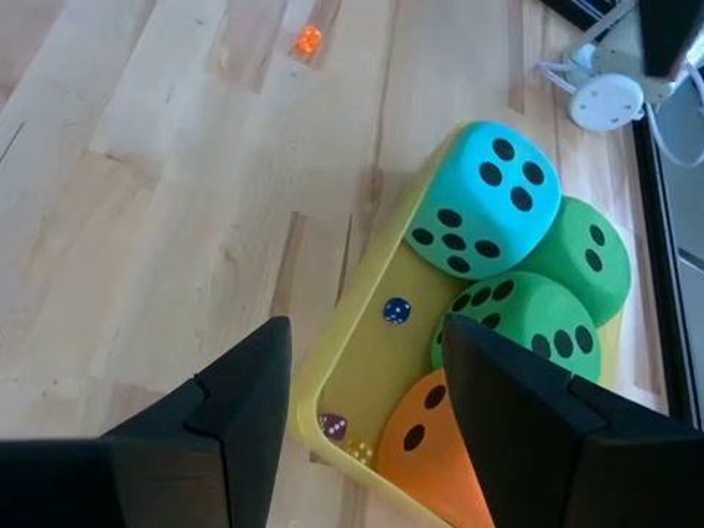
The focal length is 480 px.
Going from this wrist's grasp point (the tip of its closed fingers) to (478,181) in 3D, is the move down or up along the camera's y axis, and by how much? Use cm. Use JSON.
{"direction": "up", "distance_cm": 6.9}

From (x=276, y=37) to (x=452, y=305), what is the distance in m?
0.24

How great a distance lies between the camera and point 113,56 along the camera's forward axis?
29.9 cm

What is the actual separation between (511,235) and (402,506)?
0.556 feet

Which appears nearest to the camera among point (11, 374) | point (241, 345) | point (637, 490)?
point (637, 490)

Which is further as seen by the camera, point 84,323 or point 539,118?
point 539,118

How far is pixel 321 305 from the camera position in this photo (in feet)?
1.04

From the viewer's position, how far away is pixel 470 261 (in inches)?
13.30

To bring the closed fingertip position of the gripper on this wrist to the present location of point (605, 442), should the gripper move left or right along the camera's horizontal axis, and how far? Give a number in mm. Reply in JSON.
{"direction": "right", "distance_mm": 24}

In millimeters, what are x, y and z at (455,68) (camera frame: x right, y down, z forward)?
(100, -190, 471)

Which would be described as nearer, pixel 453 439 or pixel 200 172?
pixel 453 439

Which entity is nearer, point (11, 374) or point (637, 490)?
point (637, 490)

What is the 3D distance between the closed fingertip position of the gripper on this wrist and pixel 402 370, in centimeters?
22.7

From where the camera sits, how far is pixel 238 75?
1.122ft

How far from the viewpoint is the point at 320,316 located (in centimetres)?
31.4

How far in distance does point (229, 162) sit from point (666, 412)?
1.492ft

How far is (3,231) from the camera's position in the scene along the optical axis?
0.781 feet

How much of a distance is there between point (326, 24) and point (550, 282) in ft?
0.90

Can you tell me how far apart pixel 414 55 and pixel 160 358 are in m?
0.35

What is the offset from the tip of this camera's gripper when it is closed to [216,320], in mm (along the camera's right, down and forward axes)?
(-85, 15, 170)

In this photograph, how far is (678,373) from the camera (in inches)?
18.52

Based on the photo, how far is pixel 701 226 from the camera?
2.57 meters

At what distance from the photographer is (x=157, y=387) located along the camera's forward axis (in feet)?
0.83

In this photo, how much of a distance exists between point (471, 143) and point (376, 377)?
163 millimetres

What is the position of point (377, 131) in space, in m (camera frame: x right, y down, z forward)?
(0.020, -0.108, 0.392)

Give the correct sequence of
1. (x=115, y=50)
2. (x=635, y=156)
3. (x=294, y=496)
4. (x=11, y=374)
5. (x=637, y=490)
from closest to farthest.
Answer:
1. (x=637, y=490)
2. (x=11, y=374)
3. (x=294, y=496)
4. (x=115, y=50)
5. (x=635, y=156)

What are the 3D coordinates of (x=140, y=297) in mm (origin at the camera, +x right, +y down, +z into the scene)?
(-118, 18, 262)
